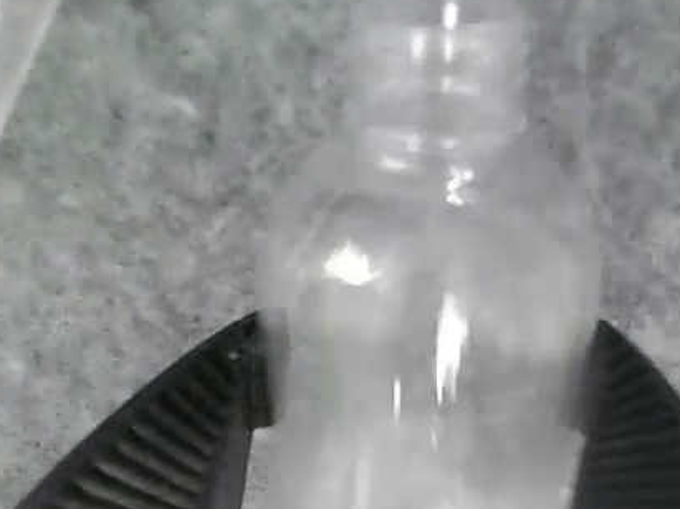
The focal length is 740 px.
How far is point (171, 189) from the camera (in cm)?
13.7
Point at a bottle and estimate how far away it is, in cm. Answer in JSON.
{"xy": [430, 265], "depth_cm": 12.7}
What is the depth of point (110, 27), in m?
0.125
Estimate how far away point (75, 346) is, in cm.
15.0
